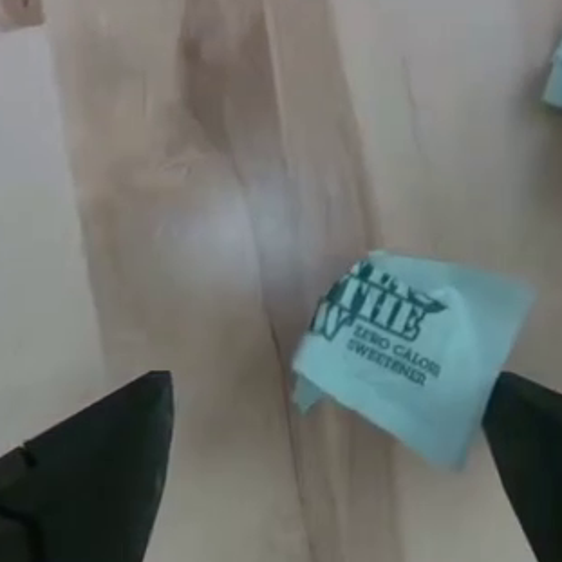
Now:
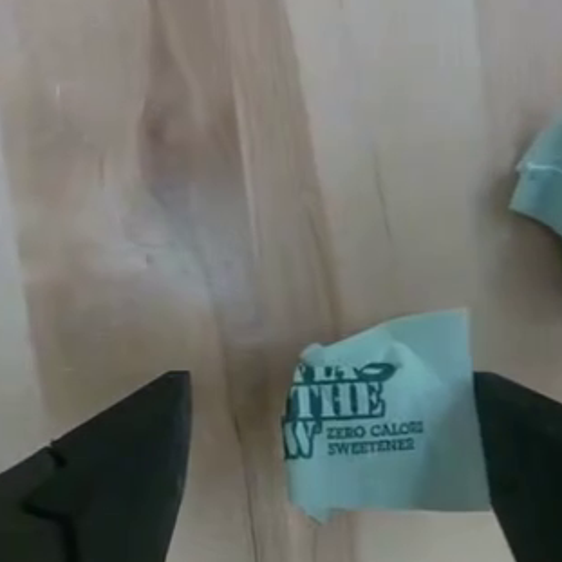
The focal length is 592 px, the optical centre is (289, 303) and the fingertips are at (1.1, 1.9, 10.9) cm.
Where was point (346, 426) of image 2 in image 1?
[375, 332]
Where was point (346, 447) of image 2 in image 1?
[364, 349]
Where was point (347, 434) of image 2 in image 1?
[372, 339]
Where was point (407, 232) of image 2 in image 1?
[439, 136]
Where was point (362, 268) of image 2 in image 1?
[395, 175]
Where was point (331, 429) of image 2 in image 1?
[360, 327]
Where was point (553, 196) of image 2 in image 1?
out of view
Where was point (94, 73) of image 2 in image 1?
[135, 1]
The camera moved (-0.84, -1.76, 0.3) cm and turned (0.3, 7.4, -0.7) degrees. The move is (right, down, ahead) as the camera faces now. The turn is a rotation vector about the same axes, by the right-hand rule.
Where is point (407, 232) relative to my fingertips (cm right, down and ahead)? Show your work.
In image 1: (439, 136)
Lens distortion: small
Without the rotation = (439, 136) rotated by (-0.3, -7.4, 0.7) degrees = (362, 145)
Disparity in y = 145 - 232 = -87 px
Pixels from centre = 145 - 303 = -158 px
Depth = (focal length × move down - pixels from centre × move ahead) / disparity = (592 × (-1.76) - (-158) × 0.3) / (-87) = (-1041.92 - (-47.4)) / (-87) = -994.52 / (-87) = 11.4 cm
Right of the camera = (x - centre x) × depth / focal length = (407 - 289) × 11.4 / 592 = 2.3 cm
Down from the camera = (y - centre y) × depth / focal length = (232 - 303) × 11.4 / 592 = -1.4 cm
Offset = (right, down, depth) - fingertips = (2.3, -1.4, 11.4) - (1.1, 1.9, 10.9) = (1.2, -3.3, 0.5) cm
Between the fingers? no
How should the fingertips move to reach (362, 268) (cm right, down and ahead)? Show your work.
In image 1: (395, 175)
Lens distortion: small
Without the rotation = (395, 175) rotated by (-0.3, -7.4, 0.7) degrees = (319, 181)
Disparity in y = 181 - 268 = -87 px
Pixels from centre = 181 - 303 = -122 px
Depth = (focal length × move down - pixels from centre × move ahead) / disparity = (592 × (-1.76) - (-122) × 0.3) / (-87) = (-1041.92 - (-36.6)) / (-87) = -1005.32 / (-87) = 11.6 cm
Right of the camera = (x - centre x) × depth / focal length = (362 - 289) × 11.6 / 592 = 1.4 cm
Down from the camera = (y - centre y) × depth / focal length = (268 - 303) × 11.6 / 592 = -0.7 cm
Offset = (right, down, depth) - fingertips = (1.4, -0.7, 11.6) - (1.1, 1.9, 10.9) = (0.3, -2.6, 0.7) cm
Between the fingers? no
